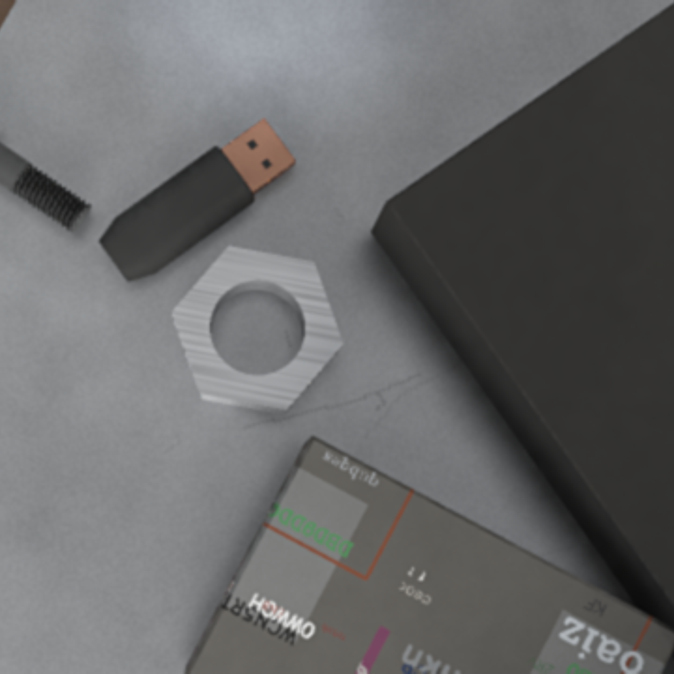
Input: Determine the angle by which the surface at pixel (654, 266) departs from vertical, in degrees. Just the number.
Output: 90
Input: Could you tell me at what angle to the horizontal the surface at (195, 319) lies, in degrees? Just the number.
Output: 0
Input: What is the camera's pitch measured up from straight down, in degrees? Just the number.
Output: 7
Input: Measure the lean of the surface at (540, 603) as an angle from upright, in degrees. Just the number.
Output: 90
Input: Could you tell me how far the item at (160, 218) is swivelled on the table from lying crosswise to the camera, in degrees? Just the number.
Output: 37
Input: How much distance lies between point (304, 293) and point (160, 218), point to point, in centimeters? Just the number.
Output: 4
